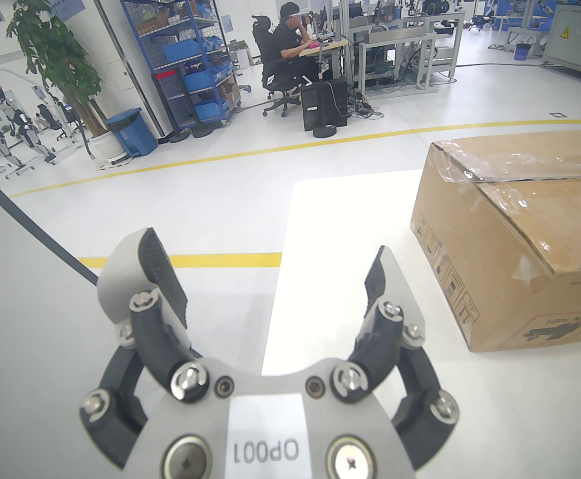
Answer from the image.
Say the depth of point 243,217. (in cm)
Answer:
157 cm
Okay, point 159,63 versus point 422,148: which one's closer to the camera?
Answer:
Point 422,148
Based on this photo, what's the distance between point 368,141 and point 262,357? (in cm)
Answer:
204 cm
